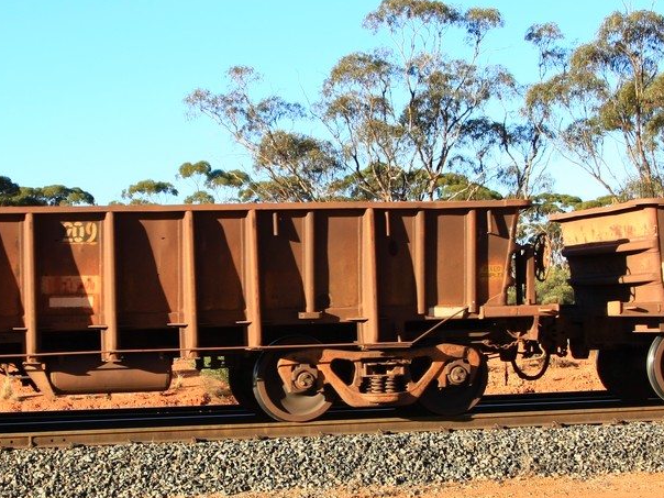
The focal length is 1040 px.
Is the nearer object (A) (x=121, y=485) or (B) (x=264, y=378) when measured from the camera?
(A) (x=121, y=485)

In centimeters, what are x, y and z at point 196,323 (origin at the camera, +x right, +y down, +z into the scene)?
(-142, 78, 1078)

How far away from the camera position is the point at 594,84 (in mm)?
43588

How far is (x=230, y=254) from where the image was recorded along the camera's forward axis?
36.2 ft

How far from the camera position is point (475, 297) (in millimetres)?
11494

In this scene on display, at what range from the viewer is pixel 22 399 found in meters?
19.5

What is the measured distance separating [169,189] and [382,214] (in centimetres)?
5242

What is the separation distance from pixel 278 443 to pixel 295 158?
115 ft

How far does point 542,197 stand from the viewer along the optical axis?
157ft

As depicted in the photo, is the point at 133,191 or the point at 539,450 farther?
the point at 133,191

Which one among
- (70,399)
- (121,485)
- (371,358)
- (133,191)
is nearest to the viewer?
(121,485)

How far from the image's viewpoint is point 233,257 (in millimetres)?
11032

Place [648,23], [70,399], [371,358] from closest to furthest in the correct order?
[371,358] < [70,399] < [648,23]

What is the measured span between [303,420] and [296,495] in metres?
1.83

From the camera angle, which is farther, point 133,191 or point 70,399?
point 133,191

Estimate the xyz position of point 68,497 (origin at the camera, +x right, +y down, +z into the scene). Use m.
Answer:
(-2.36, 2.23, 9.11)

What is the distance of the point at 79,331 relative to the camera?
430 inches

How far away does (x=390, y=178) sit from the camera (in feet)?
144

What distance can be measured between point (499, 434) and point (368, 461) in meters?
1.48

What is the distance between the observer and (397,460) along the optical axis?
396 inches

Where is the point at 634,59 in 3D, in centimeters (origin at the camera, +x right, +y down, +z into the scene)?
(1210, -758, 4365)

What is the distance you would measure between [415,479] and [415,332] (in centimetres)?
216

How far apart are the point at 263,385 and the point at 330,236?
5.76ft
